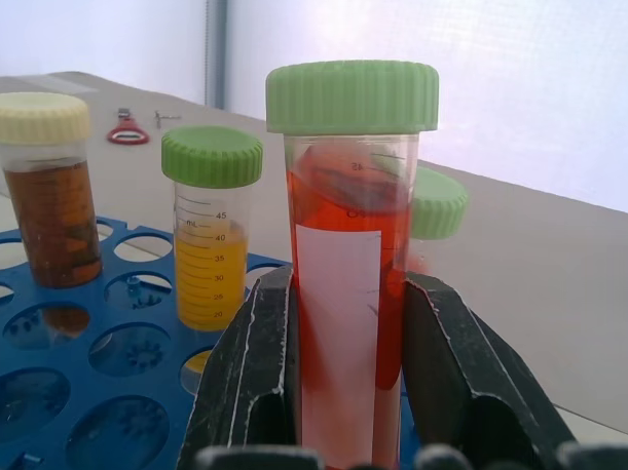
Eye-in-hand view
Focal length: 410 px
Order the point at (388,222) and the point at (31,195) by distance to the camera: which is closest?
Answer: The point at (388,222), it seems.
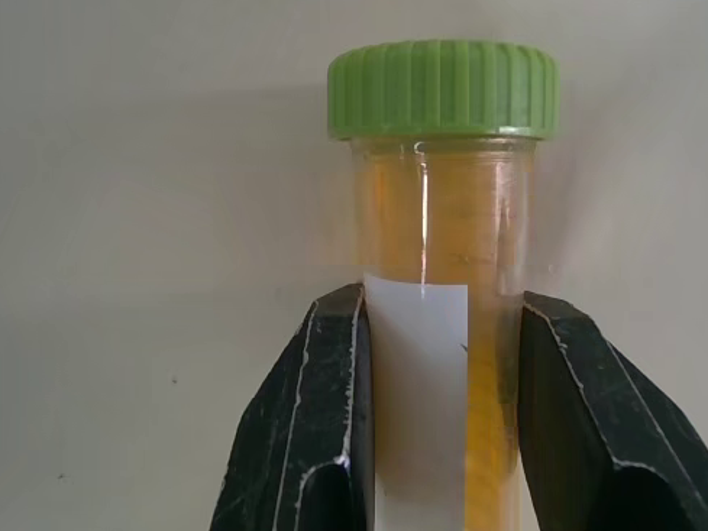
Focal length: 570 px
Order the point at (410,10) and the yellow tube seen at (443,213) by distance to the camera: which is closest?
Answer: The yellow tube seen at (443,213), it seems.
